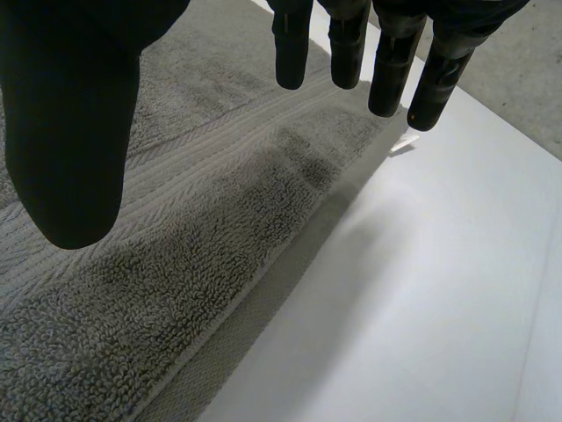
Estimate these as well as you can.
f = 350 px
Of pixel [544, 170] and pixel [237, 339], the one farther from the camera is pixel [544, 170].
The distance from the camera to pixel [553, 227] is 33.9cm.
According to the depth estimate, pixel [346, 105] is 31.8cm from the camera.
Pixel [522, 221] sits 31.7cm from the camera.
